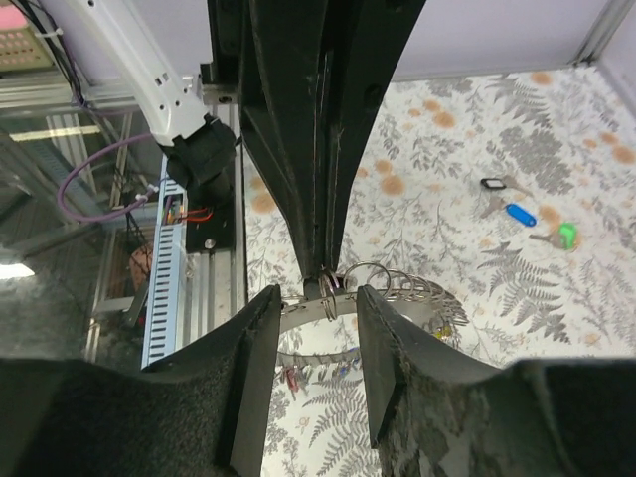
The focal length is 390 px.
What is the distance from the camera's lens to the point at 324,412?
451 millimetres

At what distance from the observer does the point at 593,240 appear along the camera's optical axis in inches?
22.26

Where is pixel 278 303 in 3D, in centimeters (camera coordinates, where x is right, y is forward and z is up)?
(-1.5, 13.3, -2.1)

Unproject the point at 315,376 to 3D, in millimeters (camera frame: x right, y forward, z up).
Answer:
(-7, 472, -162)

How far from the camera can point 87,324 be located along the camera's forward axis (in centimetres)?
50.4

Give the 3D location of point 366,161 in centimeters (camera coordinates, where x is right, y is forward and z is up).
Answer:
(7.4, 64.2, 13.4)

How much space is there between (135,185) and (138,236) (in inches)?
3.87

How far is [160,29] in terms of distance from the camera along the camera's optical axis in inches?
26.48

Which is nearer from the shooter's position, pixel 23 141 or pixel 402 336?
pixel 402 336

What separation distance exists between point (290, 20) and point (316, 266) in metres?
0.10

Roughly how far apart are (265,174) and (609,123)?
29.95 inches

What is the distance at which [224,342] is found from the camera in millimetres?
89

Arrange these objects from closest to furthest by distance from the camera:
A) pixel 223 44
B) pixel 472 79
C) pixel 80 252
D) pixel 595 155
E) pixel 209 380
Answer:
pixel 209 380
pixel 223 44
pixel 80 252
pixel 595 155
pixel 472 79

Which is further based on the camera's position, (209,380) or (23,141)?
(23,141)

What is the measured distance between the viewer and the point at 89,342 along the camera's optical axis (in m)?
0.49

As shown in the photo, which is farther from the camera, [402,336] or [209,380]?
[402,336]

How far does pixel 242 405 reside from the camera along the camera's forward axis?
7.6 centimetres

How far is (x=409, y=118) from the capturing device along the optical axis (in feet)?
2.27

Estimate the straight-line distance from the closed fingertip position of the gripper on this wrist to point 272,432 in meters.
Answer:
0.36

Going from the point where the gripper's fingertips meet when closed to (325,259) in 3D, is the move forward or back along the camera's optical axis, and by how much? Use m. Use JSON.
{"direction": "forward", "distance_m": 0.020}

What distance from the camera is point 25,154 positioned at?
25.80 inches

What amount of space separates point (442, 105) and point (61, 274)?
678 mm

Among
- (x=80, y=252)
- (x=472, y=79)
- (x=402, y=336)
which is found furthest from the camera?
(x=472, y=79)

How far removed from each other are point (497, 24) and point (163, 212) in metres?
0.70

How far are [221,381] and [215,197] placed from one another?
533 millimetres

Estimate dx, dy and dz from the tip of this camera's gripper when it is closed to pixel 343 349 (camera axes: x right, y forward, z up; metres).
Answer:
(0.028, 0.338, -0.115)

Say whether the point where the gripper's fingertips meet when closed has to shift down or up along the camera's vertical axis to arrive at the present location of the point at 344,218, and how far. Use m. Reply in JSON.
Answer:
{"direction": "up", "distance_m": 0.029}
